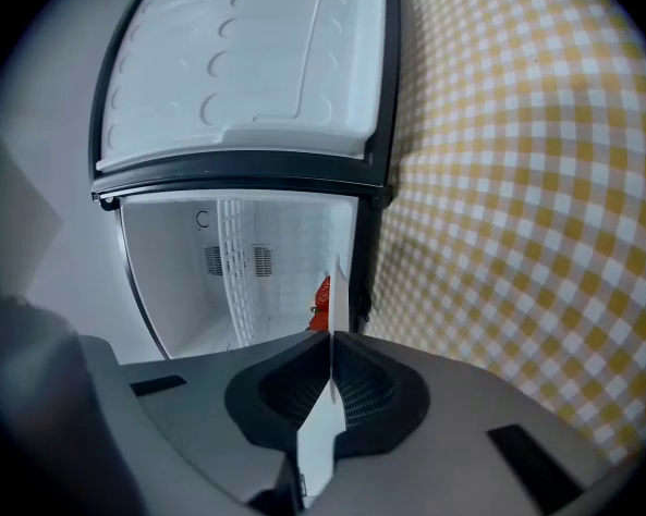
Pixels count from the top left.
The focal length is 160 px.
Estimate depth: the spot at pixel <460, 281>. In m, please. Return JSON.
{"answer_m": 0.114}
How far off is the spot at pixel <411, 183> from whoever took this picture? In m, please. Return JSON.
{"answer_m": 0.176}
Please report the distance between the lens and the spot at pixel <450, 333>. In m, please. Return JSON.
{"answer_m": 0.121}
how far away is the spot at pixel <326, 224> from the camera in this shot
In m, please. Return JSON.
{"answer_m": 0.434}
